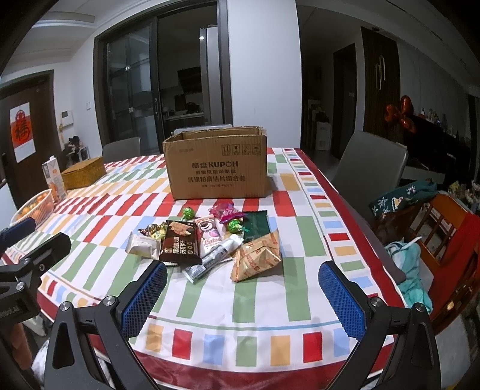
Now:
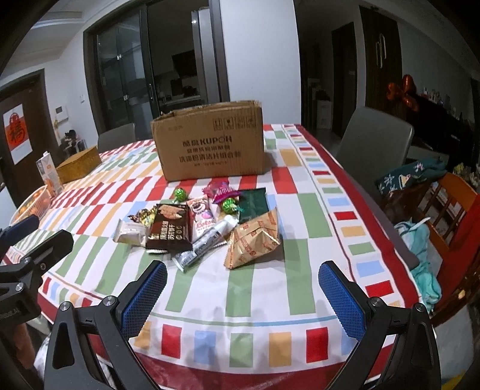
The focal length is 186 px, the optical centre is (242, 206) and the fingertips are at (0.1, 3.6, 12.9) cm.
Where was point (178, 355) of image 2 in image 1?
[188, 357]
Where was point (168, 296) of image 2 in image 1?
[179, 304]
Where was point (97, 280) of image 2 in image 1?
[107, 287]
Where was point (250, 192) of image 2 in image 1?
[253, 214]
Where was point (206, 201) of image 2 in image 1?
[213, 220]
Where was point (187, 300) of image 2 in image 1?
[197, 308]
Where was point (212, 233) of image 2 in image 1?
[220, 250]
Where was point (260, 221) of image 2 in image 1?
[264, 240]
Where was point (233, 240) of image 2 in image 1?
[238, 257]
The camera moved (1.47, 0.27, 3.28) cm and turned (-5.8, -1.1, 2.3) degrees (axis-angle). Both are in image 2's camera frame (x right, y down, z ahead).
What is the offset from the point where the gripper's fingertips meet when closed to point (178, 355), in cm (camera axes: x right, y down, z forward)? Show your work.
In image 1: (188, 357)
Lens distortion: large, but it mostly cancels out here
Without the rotation = (188, 357) rotated by (5.8, 1.1, -2.3) degrees = (201, 329)
Parallax in y = 329 − 355 = -26 px
Pixels from centre = 329 − 206 = 123 px
Depth = (focal length × move down − pixels from centre × move ahead) / parallax = (186 × 0.27 − 123 × 3.28) / (-26) = (50.22 − 403.44) / (-26) = -353.22 / (-26) = 13.6 cm
Right of the camera ≈ -6.6 cm
Down from the camera ≈ 15.3 cm
Offset = (right, down, depth) − fingertips = (-6.6, 15.3, 13.6) − (0.1, 3.6, 12.9) = (-6.7, 11.7, 0.7) cm
Would closing now pinch that exact spot? no
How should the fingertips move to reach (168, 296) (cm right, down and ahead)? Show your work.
In image 1: (179, 304)
Lens distortion: too large to triangulate
Estimated depth ≈ 19.3 cm
Right of the camera ≈ -9.0 cm
Down from the camera ≈ 10.9 cm
Offset = (right, down, depth) − fingertips = (-9.0, 10.9, 19.3) − (0.1, 3.6, 12.9) = (-9.1, 7.3, 6.4) cm
Would closing now pinch that exact spot? no
